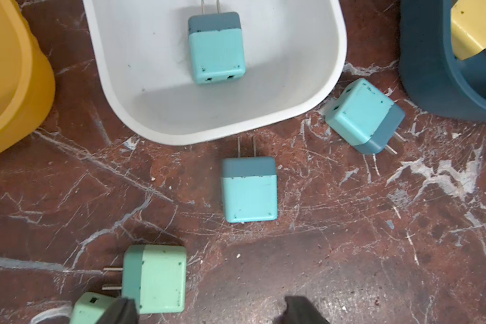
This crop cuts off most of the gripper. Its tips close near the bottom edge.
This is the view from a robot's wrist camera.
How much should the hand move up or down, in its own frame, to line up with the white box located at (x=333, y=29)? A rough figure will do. Go 0.06 meters up.
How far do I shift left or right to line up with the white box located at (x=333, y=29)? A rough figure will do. It comes to 0.08 meters right.
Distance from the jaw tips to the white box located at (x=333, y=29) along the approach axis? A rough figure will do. 0.15 meters in the pointing direction.
